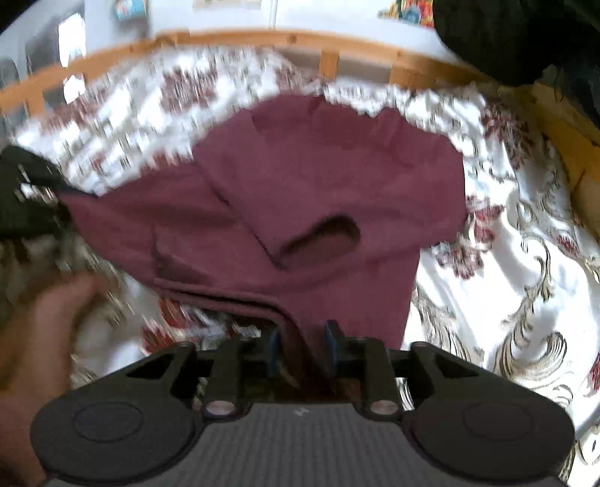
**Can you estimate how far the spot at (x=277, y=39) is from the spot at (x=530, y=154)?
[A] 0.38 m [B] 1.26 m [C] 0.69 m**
[C]

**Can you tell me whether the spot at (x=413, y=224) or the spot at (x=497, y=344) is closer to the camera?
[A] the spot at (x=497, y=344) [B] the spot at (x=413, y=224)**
[A]

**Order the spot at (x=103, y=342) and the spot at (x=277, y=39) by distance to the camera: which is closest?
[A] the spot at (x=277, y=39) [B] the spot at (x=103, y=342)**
[B]

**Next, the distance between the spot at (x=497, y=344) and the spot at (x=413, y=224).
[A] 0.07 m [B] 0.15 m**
[B]

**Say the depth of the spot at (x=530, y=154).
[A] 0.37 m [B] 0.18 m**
[A]

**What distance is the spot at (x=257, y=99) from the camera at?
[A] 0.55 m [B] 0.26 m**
[A]

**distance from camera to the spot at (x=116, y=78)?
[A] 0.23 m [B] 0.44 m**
[B]

